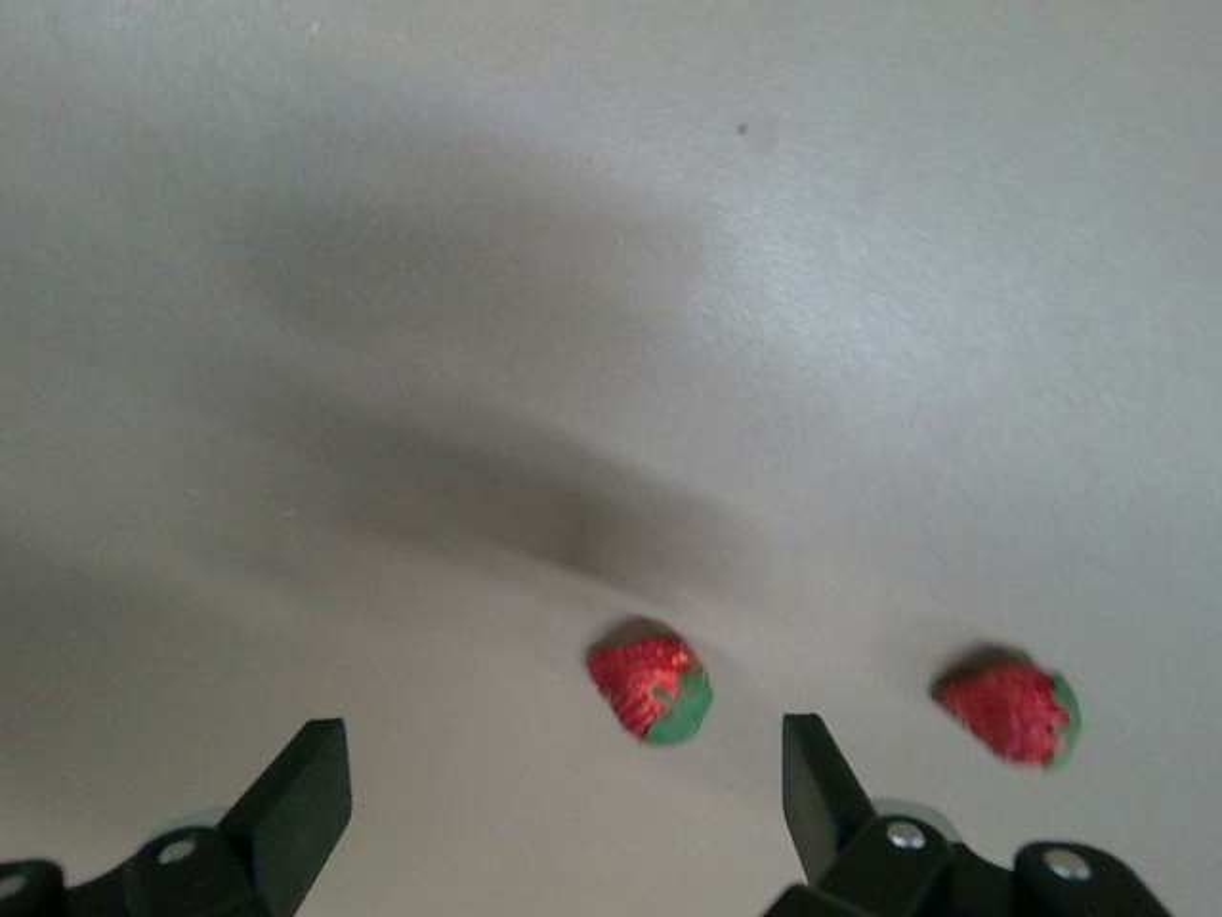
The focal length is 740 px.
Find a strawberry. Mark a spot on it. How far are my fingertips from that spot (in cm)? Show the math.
Where the fingertips would meet: pixel (567, 730), depth ≈ 16.4 cm
Strawberry: pixel (655, 686), depth ≈ 22.0 cm
Ahead = object depth − fingertip depth = 22.0 − 16.4 = 5.6 cm
Right of the fingertips ≈ 2.3 cm
Down from the fingertips ≈ 0.7 cm
Distance = √(ahead² + right² + down²) = √(5.6² + 2.3² + 0.7²) = 6.1 cm
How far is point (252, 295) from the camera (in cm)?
20.5
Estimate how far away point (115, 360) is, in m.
0.21
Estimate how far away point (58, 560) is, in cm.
23.0
